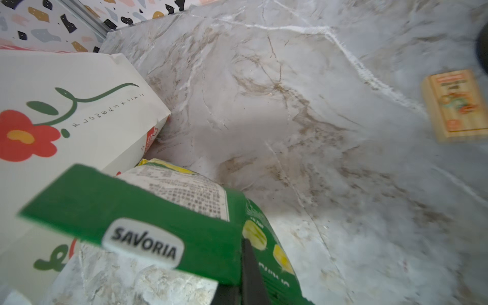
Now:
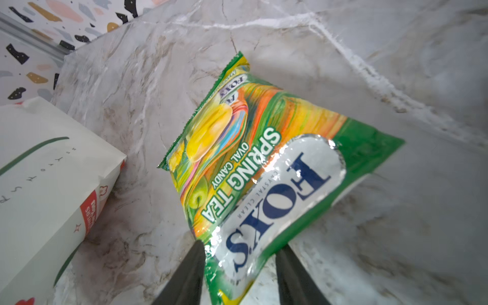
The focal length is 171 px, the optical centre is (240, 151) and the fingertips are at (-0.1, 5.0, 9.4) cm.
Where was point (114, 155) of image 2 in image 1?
[164, 109]
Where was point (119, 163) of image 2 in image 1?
[167, 115]
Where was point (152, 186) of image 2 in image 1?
[194, 133]
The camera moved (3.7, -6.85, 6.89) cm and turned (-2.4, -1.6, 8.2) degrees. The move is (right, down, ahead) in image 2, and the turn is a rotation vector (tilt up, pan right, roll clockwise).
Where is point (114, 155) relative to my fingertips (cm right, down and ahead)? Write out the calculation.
Same point in image 1: (164, 109)
Lens distortion: small
With the camera's turn undone = (164, 109) rotated by (2.4, 1.6, -8.2) degrees = (163, 113)
Disparity in x = 163 - 114 = 49 px
Pixels from centre = 163 - 240 = -77 px
Depth = (focal length · move right - pixels from centre · move ahead) / disparity = (171 · 3.7 - (-77) · 6.89) / 49 = (632.7 - (-530.53)) / 49 = 1163.23 / 49 = 23.7 cm
Right of the camera = (x - centre x) · depth / focal length = (114 - 240) · 23.7 / 171 = -17.5 cm
Down from the camera = (y - centre y) · depth / focal length = (155 - 151) · 23.7 / 171 = 0.6 cm
From the fingertips = (right, down, depth) - fingertips = (-17.5, 0.6, 23.7) - (-0.1, 5.0, 9.4) = (-17.4, -4.4, 14.3) cm
If I closed now, would that point be between the fingertips? no
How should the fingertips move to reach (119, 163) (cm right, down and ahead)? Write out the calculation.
Same point in image 1: (167, 115)
Lens distortion: small
With the camera's turn undone = (167, 115) rotated by (2.4, 1.6, -8.2) degrees = (167, 118)
Disparity in x = 167 - 119 = 48 px
Pixels from centre = 167 - 240 = -73 px
Depth = (focal length · move right - pixels from centre · move ahead) / disparity = (171 · 3.7 - (-73) · 6.89) / 48 = (632.7 - (-502.97)) / 48 = 1135.67 / 48 = 23.7 cm
Right of the camera = (x - centre x) · depth / focal length = (119 - 240) · 23.7 / 171 = -16.8 cm
Down from the camera = (y - centre y) · depth / focal length = (163 - 151) · 23.7 / 171 = 1.7 cm
From the fingertips = (right, down, depth) - fingertips = (-16.8, 1.7, 23.7) - (-0.1, 5.0, 9.4) = (-16.7, -3.3, 14.3) cm
If I closed now, would that point be between the fingertips? no
